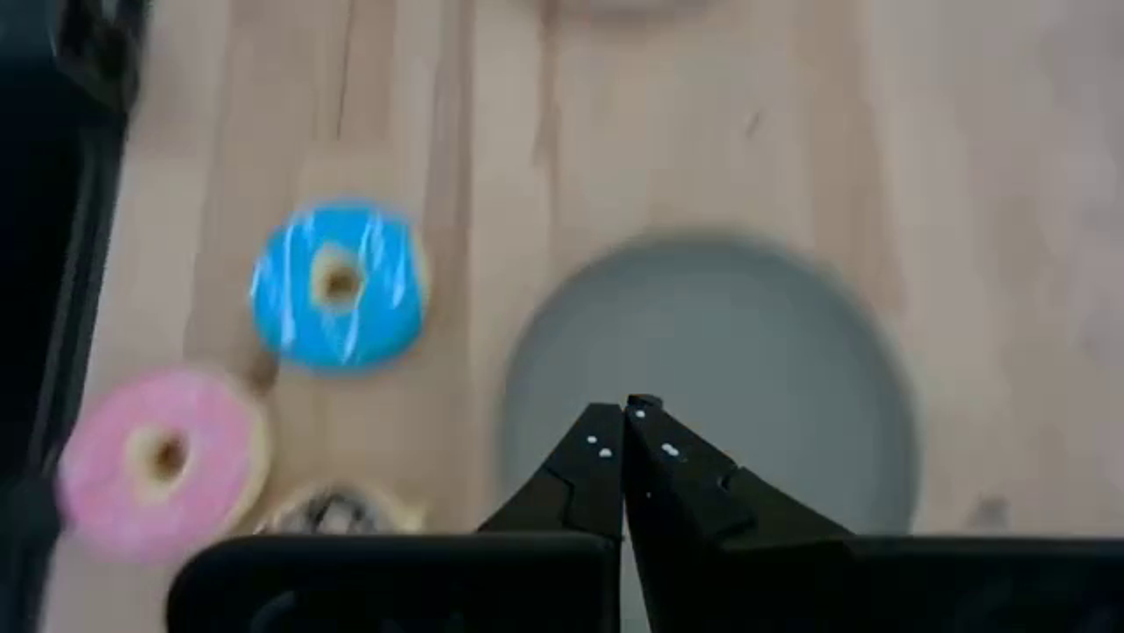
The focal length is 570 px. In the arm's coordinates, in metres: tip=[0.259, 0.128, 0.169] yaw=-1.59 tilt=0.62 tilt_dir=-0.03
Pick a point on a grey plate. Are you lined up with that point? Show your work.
Grey plate: at (699, 322)
Going straight down, the gripper lands at: (582, 446)
Offset right in the image: about 0.060 m
Offset up in the image: about 0.061 m
Image right, in the arm's axes = (cos(yaw), sin(yaw)) = (cos(-1.59), sin(-1.59)) = (-0.019, -1.000)
Image up, in the arm's axes = (-sin(yaw), cos(yaw)) = (1.000, -0.019)
Move = offset right * image right + offset up * image up = 0.060 * (-0.019, -1.000) + 0.061 * (1.000, -0.019) = (0.060, -0.061) m
New position = tip + move = (0.259, 0.128) + (0.060, -0.061) = (0.319, 0.067) m
Distance to move = sqrt(0.060^2 + (-0.061)^2) = 0.086 m
Lined up (within 0.02 m)? 0.086 >= 0.02, so no
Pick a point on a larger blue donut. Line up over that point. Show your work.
Larger blue donut: at (345, 331)
Going straight down, the gripper lands at: (582, 446)
Offset right in the image: about -0.108 m
Offset up in the image: about 0.048 m
Image right, in the arm's axes = (cos(yaw), sin(yaw)) = (cos(-1.59), sin(-1.59)) = (-0.019, -1.000)
Image up, in the arm's axes = (-sin(yaw), cos(yaw)) = (1.000, -0.019)
Move = offset right * image right + offset up * image up = -0.108 * (-0.019, -1.000) + 0.048 * (1.000, -0.019) = (0.050, 0.107) m
New position = tip + move = (0.259, 0.128) + (0.050, 0.107) = (0.309, 0.235) m
Distance to move = sqrt(0.050^2 + 0.107^2) = 0.118 m
Lined up to begin with (within 0.02 m)? 0.118 >= 0.02, so no
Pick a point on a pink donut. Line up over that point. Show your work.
Pink donut: at (165, 454)
Going straight down, the gripper lands at: (582, 446)
Offset right in the image: about -0.185 m
Offset up in the image: about -0.007 m
Image right, in the arm's axes = (cos(yaw), sin(yaw)) = (cos(-1.59), sin(-1.59)) = (-0.019, -1.000)
Image up, in the arm's axes = (-sin(yaw), cos(yaw)) = (1.000, -0.019)
Move = offset right * image right + offset up * image up = -0.185 * (-0.019, -1.000) + (-0.007) * (1.000, -0.019) = (-0.003, 0.185) m
New position = tip + move = (0.259, 0.128) + (-0.003, 0.185) = (0.256, 0.313) m
Distance to move = sqrt((-0.003)^2 + 0.185^2) = 0.185 m
Lined up to begin with (within 0.02 m)? 0.185 >= 0.02, so no
